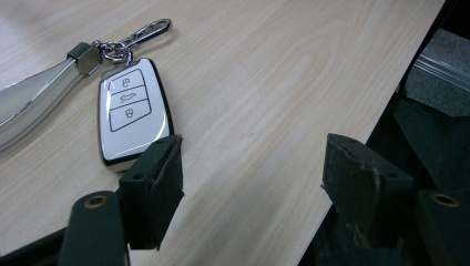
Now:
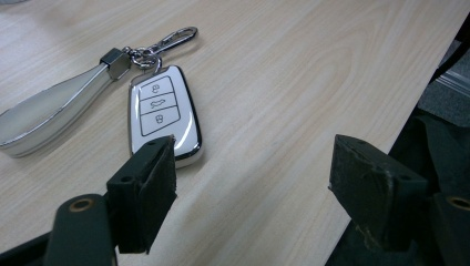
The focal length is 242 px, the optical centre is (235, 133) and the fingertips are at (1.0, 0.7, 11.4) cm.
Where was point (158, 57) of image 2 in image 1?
[128, 50]
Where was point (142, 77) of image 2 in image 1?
[112, 71]
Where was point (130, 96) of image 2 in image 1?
[99, 91]
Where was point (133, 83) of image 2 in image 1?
[103, 78]
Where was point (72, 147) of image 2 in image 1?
[40, 147]
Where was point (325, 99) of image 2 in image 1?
[303, 87]
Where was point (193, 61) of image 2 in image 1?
[167, 54]
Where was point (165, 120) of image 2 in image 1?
[135, 114]
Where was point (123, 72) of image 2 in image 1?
[94, 67]
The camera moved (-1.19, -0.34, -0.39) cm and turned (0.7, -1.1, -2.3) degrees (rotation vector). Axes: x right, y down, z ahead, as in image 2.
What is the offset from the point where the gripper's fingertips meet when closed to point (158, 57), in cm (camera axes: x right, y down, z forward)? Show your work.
In image 1: (128, 50)
Lens distortion: small
With the camera's turn undone = (128, 50) rotated by (-0.7, 1.1, 2.3) degrees = (137, 50)
Shift in x = 137 - 158 = -21 px
Pixels from centre = 137 - 235 = -98 px
Depth = (focal length × move right - pixels from centre × move ahead) / shift = (242 × (-1.19) - (-98) × (-0.39)) / (-21) = (-287.98 - 38.22) / (-21) = -326.2 / (-21) = 15.5 cm
Right of the camera = (x - centre x) × depth / focal length = (158 - 235) × 15.5 / 242 = -4.9 cm
Down from the camera = (y - centre y) × depth / focal length = (57 - 133) × 15.5 / 242 = -4.9 cm
From the fingertips = (right, down, depth) - fingertips = (-4.9, -4.9, 15.5) - (1.0, 0.7, 11.4) = (-5.9, -5.6, 4.1) cm
Between the fingers? no
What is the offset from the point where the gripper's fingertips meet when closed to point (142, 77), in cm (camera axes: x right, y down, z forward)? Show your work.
In image 1: (112, 71)
Lens distortion: small
With the camera's turn undone = (112, 71) rotated by (-0.7, 1.1, 2.3) degrees = (121, 70)
Shift in x = 121 - 142 = -21 px
Pixels from centre = 121 - 235 = -114 px
Depth = (focal length × move right - pixels from centre × move ahead) / shift = (242 × (-1.19) - (-114) × (-0.39)) / (-21) = (-287.98 - 44.46) / (-21) = -332.44 / (-21) = 15.8 cm
Right of the camera = (x - centre x) × depth / focal length = (142 - 235) × 15.8 / 242 = -6.1 cm
Down from the camera = (y - centre y) × depth / focal length = (77 - 133) × 15.8 / 242 = -3.7 cm
From the fingertips = (right, down, depth) - fingertips = (-6.1, -3.7, 15.8) - (1.0, 0.7, 11.4) = (-7.1, -4.4, 4.4) cm
Between the fingers? no
